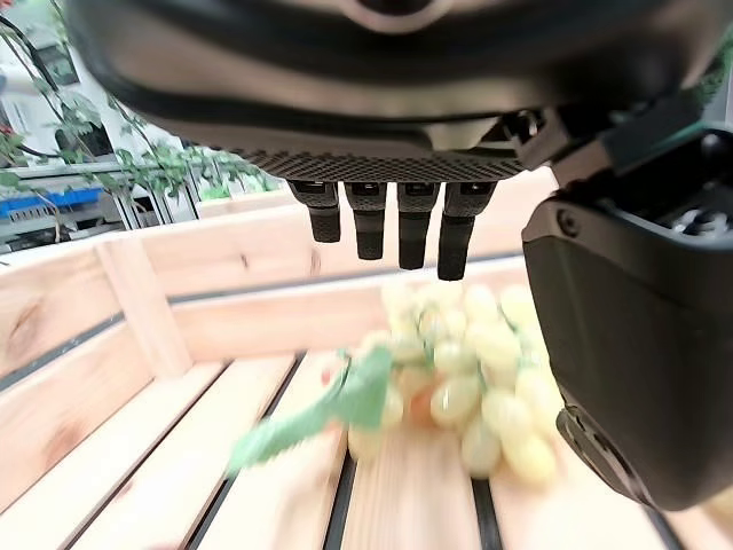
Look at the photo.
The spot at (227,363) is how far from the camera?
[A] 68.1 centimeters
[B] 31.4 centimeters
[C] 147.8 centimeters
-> B
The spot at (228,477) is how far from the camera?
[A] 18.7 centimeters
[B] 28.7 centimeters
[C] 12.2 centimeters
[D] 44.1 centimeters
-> A
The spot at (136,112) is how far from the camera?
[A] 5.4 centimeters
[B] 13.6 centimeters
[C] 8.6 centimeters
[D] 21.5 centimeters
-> A
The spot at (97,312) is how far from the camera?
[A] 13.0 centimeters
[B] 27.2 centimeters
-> B
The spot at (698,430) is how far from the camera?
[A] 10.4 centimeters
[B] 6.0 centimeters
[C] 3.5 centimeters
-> B
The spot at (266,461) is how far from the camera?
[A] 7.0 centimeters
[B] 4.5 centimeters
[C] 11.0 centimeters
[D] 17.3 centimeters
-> D
